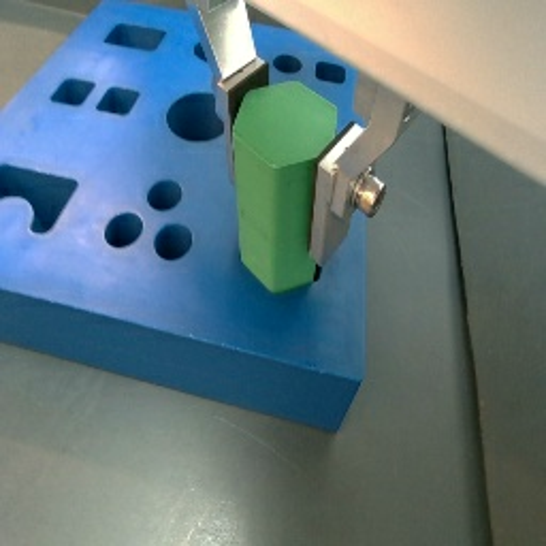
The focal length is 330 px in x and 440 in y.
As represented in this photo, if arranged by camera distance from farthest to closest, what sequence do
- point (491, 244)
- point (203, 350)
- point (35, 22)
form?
point (35, 22) → point (491, 244) → point (203, 350)

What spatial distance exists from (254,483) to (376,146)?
0.427ft

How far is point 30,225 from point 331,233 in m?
0.150

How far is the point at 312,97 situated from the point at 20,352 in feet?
0.615

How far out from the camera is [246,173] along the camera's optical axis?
126 mm

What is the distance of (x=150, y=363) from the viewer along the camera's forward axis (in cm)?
16.6

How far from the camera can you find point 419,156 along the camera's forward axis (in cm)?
29.5

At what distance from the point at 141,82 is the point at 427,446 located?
0.820 feet

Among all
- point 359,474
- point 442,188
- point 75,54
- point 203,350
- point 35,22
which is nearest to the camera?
point 203,350

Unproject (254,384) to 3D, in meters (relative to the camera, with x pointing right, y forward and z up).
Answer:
(-0.006, 0.157, -0.040)

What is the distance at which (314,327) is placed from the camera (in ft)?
0.492

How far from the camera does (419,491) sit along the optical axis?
16.8 centimetres

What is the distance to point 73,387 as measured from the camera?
0.587 ft

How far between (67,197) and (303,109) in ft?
0.478

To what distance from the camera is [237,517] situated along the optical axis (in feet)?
0.511

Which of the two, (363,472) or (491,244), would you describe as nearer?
(363,472)

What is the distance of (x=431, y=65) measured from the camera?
2.53 inches

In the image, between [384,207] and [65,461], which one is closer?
[65,461]

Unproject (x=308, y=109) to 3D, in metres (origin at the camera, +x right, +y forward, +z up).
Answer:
(0.016, 0.128, 0.047)

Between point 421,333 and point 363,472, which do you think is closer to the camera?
point 363,472

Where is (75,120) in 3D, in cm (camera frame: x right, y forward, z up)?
(-12.1, 20.8, 7.2)

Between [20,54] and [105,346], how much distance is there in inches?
11.93

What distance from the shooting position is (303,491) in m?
0.163
